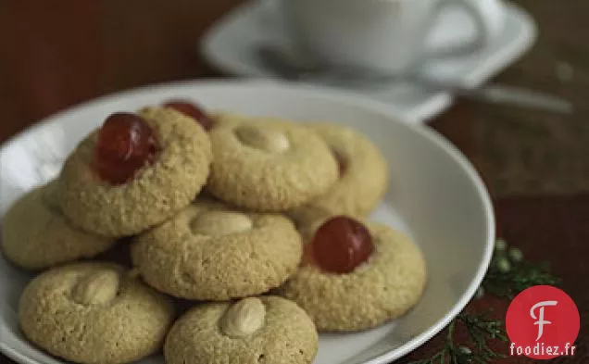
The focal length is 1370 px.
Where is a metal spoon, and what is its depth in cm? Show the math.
Location: (379, 80)
Opposite edges: (259, 57), (570, 105)
Size in pixels = sqrt((570 - 259)^2 + (105 - 57)^2) = 315 px
True size: about 12.7 cm
Distance = focal length * true size / size in pixels = 1370 * 12.7 / 315 = 55.2 cm
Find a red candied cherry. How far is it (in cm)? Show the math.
Location: (123, 147)
Opposite edges: (106, 180), (139, 117)
Size in pixels = sqrt((139 - 106)^2 + (180 - 117)^2) = 71 px
True size: about 2.1 cm
Distance = focal length * true size / size in pixels = 1370 * 2.1 / 71 = 40.5 cm
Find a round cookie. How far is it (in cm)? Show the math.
Location: (218, 252)
Opposite edges: (132, 257), (301, 248)
Size in pixels = sqrt((301 - 132)^2 + (257 - 248)^2) = 169 px
True size: about 4.9 cm
Distance = focal length * true size / size in pixels = 1370 * 4.9 / 169 = 39.7 cm
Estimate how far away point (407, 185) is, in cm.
47.2
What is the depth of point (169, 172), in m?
0.41
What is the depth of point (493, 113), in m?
0.54
